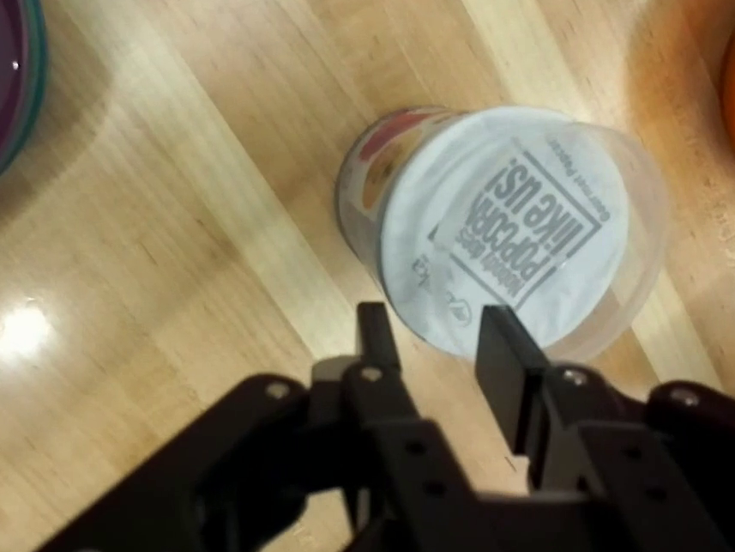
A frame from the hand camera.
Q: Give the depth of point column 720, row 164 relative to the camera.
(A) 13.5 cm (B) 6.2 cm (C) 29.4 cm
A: C
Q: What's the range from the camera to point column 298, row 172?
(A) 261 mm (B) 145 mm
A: A
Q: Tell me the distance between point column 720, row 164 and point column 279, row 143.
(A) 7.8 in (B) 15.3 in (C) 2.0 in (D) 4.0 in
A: A
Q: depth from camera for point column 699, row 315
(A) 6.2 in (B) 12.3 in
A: B
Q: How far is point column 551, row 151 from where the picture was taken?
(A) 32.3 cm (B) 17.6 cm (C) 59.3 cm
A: B
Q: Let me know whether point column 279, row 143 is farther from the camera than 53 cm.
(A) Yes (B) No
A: B
